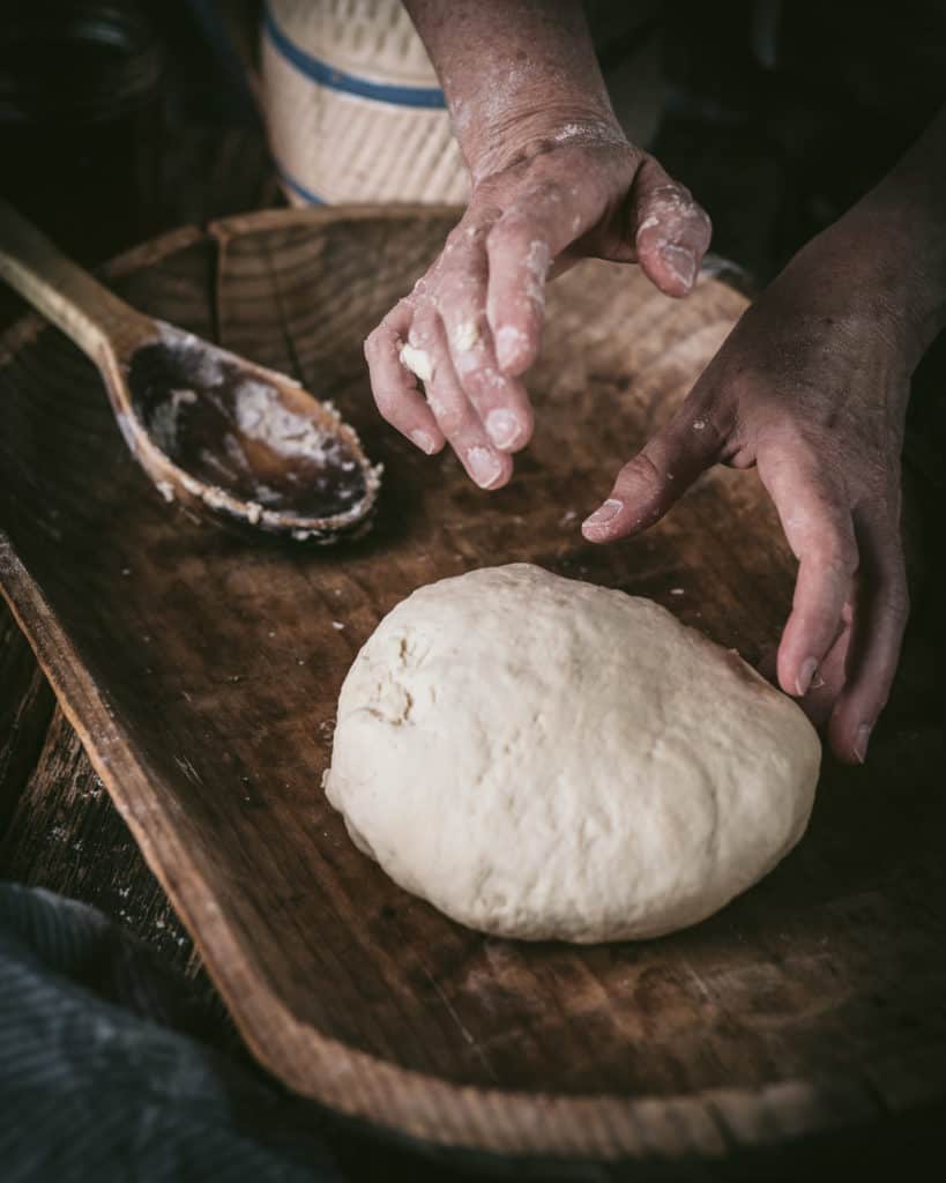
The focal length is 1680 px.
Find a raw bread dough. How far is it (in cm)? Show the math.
Location: (563, 758)
Edge pixels: (340, 712), (807, 808)
Size in pixels = √((807 - 340)² + (808 - 712)²) = 477 px
Real size ≈ 18.0 cm
Depth = focal length · real size / size in pixels = 1680 · 18.0 / 477 = 63.4 cm
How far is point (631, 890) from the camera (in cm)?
61.1
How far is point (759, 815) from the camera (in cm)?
62.6
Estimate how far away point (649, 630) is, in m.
0.676
